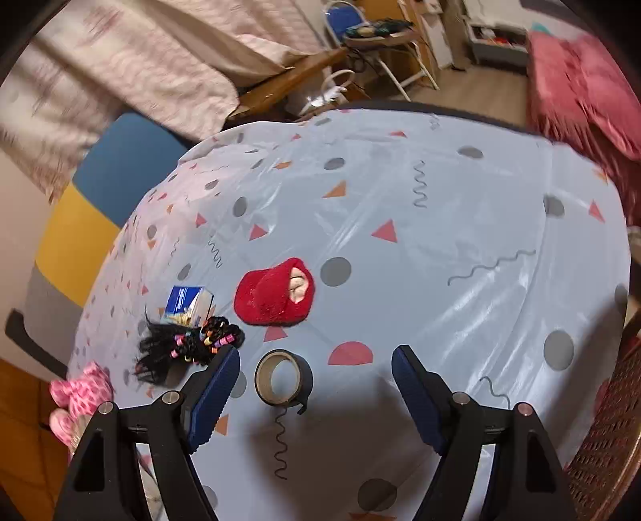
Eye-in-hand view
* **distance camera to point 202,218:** 357 millimeters
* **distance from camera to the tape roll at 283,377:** 202 millimeters
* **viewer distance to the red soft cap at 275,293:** 206 millimeters
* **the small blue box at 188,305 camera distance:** 270 millimeters
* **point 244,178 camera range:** 372 millimeters
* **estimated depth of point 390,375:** 162 millimeters
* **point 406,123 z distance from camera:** 280 millimeters
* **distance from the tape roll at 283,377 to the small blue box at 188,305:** 152 millimeters
